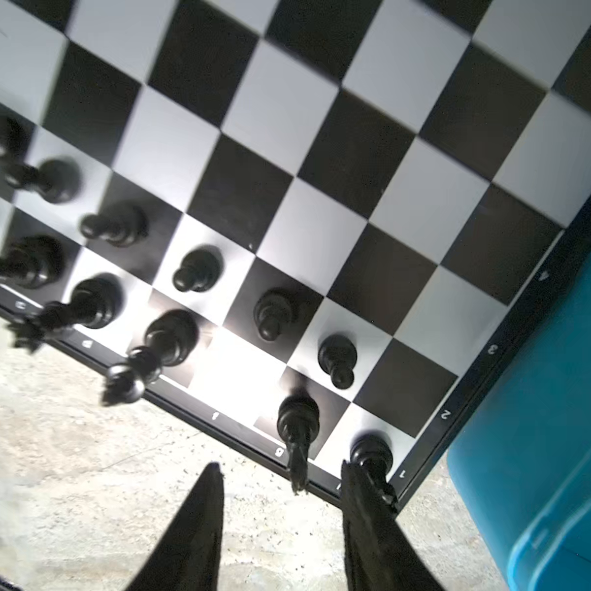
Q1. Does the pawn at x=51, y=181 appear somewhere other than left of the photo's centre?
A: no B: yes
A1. A

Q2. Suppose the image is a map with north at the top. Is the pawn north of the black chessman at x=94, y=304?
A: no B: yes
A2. B

